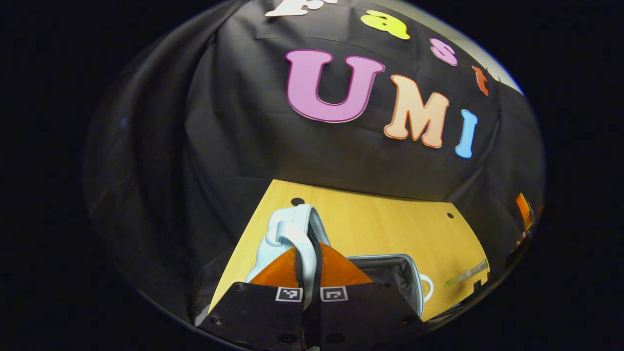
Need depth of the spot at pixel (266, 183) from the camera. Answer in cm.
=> Roughly 69.6cm.
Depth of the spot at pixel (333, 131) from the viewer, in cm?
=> Approximately 53.8cm.
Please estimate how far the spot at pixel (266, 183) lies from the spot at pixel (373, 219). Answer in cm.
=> About 49.6cm, straight-line.
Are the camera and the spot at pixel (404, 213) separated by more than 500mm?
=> Yes
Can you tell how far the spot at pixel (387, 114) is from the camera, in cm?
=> 48.5cm.
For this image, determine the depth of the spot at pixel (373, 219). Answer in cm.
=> About 56.3cm.
